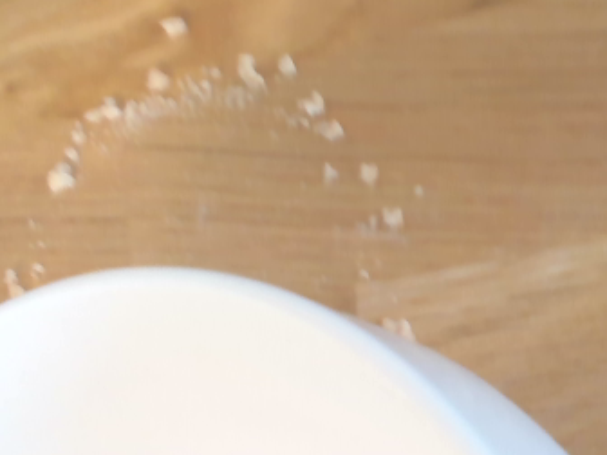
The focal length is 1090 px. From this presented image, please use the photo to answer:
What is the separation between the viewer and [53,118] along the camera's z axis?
0.237 m

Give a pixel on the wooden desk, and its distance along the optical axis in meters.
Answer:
[208, 103], 0.221 meters

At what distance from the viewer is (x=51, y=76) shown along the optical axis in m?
0.238

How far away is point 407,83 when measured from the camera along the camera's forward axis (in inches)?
8.08

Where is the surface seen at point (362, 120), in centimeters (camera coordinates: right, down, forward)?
(1.1, -2.1, 20.9)

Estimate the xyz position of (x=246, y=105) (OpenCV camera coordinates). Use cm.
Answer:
(-1.1, -2.4, 21.8)

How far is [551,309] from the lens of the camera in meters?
0.188

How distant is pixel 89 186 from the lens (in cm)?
23.0

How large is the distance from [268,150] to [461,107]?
0.039 meters

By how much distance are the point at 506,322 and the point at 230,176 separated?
0.063m

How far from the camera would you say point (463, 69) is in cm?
20.1

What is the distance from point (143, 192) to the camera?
225 mm

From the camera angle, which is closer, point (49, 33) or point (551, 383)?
point (551, 383)

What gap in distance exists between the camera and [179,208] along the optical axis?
0.722 feet
